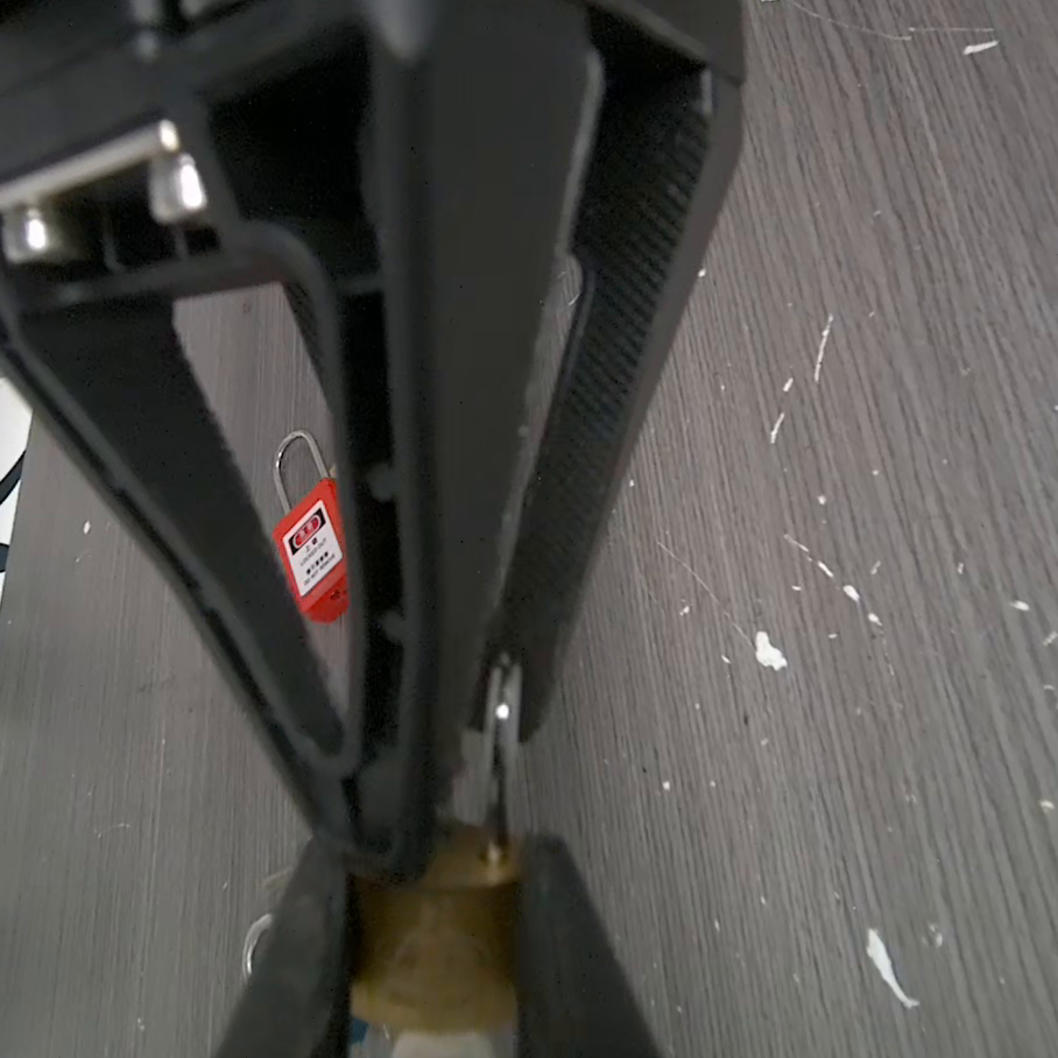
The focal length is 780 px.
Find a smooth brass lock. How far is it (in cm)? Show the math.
Position in the image: (436, 950)
Opposite edges: (358, 930), (514, 930)
Apparent span = 514 − 358 = 156 px
Actual span ≈ 1.6 cm
Depth = focal length × actual span / apparent span = 780 × 1.6 / 156 = 8.0 cm
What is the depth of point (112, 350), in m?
0.079
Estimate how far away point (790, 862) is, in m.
0.216
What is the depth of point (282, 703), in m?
0.083
